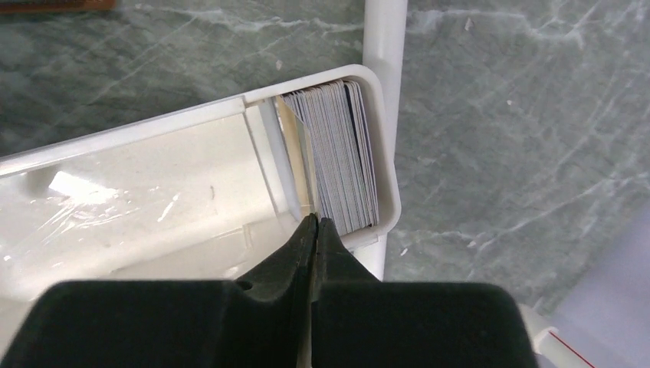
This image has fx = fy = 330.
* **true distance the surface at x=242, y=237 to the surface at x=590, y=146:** 33.8 centimetres
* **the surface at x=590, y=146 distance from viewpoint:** 32.3 centimetres
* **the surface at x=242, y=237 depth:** 22.8 centimetres
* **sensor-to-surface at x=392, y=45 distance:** 19.6 centimetres
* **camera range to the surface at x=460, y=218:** 30.3 centimetres
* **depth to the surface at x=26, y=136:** 17.9 centimetres
